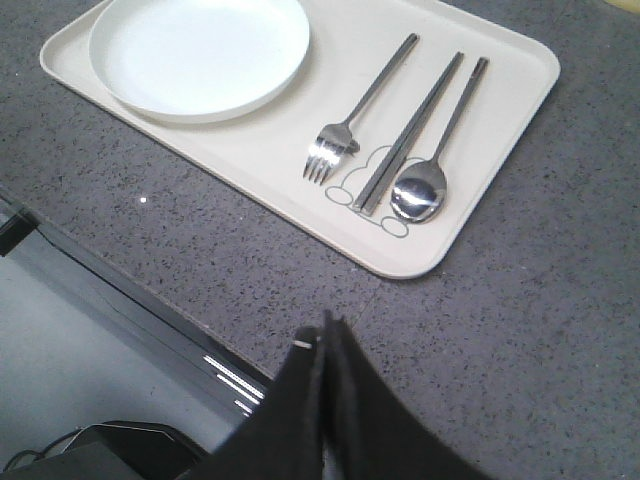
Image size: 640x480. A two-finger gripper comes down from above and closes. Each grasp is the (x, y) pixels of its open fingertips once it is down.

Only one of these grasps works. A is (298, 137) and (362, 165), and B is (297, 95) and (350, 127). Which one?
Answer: A

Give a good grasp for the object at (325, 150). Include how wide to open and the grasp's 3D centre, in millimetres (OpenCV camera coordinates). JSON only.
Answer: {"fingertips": [[306, 136], [356, 163]], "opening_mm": 46, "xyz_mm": [11, -60, 376]}

